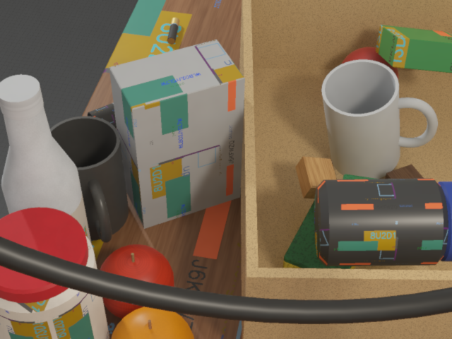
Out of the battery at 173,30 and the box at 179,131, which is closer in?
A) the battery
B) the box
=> B)
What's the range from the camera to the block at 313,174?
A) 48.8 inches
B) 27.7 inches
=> B)
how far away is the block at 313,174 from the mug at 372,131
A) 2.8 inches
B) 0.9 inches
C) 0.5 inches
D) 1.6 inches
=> A)
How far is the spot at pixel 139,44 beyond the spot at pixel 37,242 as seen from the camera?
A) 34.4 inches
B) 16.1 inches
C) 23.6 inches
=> B)
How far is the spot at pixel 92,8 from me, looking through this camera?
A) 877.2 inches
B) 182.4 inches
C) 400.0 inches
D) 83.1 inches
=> D)
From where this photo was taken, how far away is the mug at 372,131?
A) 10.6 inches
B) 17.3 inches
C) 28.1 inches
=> C)
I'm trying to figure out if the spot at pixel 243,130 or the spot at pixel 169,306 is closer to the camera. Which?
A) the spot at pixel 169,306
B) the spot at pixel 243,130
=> A)
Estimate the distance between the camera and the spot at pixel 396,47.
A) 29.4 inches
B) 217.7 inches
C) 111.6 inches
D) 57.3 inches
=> A)
